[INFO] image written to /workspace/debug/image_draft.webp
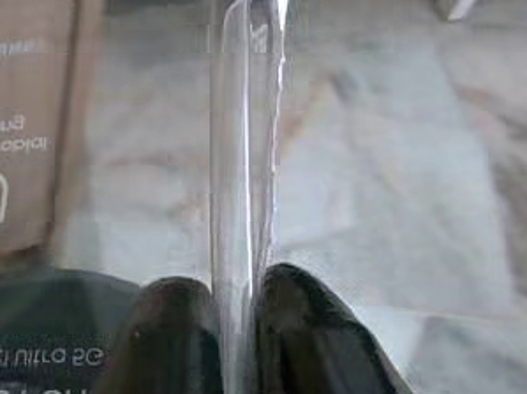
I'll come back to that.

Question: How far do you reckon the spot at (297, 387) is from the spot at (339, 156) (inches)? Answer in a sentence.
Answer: I'd say 38.7 inches.

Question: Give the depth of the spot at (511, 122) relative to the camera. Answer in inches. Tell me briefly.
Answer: Looks like 47.6 inches.

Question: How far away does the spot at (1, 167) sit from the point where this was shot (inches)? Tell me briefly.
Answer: About 5.9 inches from the camera.

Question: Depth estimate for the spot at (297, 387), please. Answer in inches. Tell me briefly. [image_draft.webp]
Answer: 2.8 inches from the camera.

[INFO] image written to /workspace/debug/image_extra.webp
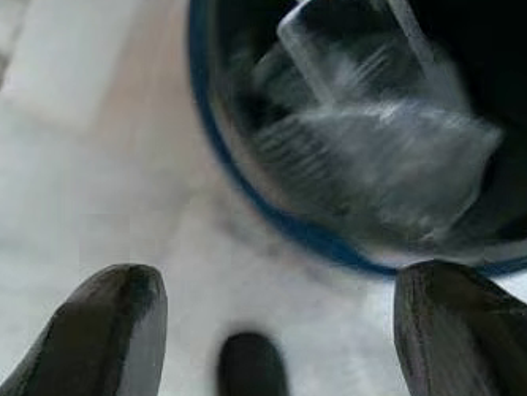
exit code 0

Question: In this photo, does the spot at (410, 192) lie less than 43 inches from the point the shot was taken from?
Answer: yes

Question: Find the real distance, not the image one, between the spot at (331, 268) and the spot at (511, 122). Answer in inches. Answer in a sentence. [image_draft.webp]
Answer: I'd say 17.9 inches.

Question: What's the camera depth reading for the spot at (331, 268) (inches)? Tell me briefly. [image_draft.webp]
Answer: Roughly 37.1 inches.

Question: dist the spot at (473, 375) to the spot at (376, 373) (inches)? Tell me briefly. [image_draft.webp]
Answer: 36.2 inches or so.

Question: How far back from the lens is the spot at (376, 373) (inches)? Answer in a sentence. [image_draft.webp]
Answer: That's 2.8 inches.

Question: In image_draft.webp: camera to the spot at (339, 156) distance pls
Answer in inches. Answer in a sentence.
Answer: The camera is 41.2 inches from the spot at (339, 156).

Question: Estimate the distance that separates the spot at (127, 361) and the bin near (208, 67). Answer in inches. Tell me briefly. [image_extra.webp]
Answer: Somewhere around 13.4 inches.

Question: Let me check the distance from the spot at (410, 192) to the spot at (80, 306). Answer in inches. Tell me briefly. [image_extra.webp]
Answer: About 17.8 inches.

